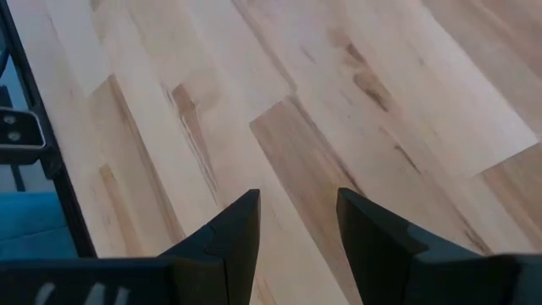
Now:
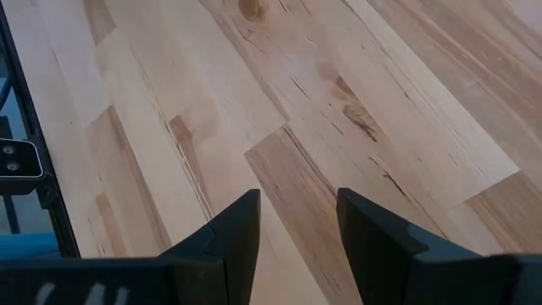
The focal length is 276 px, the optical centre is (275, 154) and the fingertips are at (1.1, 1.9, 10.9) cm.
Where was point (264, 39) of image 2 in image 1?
[270, 2]
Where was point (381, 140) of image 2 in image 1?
[392, 110]
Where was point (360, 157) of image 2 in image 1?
[369, 128]
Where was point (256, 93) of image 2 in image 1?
[261, 61]
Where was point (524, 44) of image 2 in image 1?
out of view
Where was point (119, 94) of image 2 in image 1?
[119, 62]
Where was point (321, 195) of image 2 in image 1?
[328, 167]
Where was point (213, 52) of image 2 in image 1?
[217, 18]
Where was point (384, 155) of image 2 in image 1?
[395, 126]
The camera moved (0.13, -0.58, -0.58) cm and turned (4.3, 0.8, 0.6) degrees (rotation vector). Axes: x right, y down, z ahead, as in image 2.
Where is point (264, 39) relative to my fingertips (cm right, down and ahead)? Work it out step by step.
In image 1: (270, 2)
Lens distortion: small
Without the rotation = (270, 2) rotated by (-4.3, -0.8, -0.6) degrees = (265, 28)
Shift in y = 28 − 39 = -11 px
Pixels from centre = 28 − 154 = -126 px
Depth = (focal length × move down − pixels from centre × move ahead) ÷ shift = (276 × (-0.58) − (-126) × (-0.58)) ÷ (-11) = (-160.08 − 73.08) ÷ (-11) = -233.16 ÷ (-11) = 21.2 cm
Right of the camera = (x − centre x) × depth ÷ focal length = (264 − 275) × 21.2 ÷ 276 = -0.8 cm
Down from the camera = (y − centre y) × depth ÷ focal length = (39 − 154) × 21.2 ÷ 276 = -8.8 cm
From the fingertips = (right, down, depth) − fingertips = (-0.8, -8.8, 21.2) − (1.1, 1.9, 10.9) = (-1.9, -10.7, 10.3) cm
If I closed now, would that point be between the fingertips? no
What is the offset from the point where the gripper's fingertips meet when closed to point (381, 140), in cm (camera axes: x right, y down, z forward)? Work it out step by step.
In image 1: (392, 110)
Lens distortion: small
Without the rotation = (392, 110) rotated by (-4.3, -0.8, -0.6) degrees = (386, 130)
Shift in y = 130 − 140 = -10 px
Pixels from centre = 130 − 154 = -24 px
Depth = (focal length × move down − pixels from centre × move ahead) ÷ shift = (276 × (-0.58) − (-24) × (-0.58)) ÷ (-10) = (-160.08 − 13.92) ÷ (-10) = -174 ÷ (-10) = 17.4 cm
Right of the camera = (x − centre x) × depth ÷ focal length = (381 − 275) × 17.4 ÷ 276 = 6.7 cm
Down from the camera = (y − centre y) × depth ÷ focal length = (140 − 154) × 17.4 ÷ 276 = -0.9 cm
From the fingertips = (right, down, depth) − fingertips = (6.7, -0.9, 17.4) − (1.1, 1.9, 10.9) = (5.6, -2.8, 6.5) cm
If I closed now, would that point be between the fingertips? no
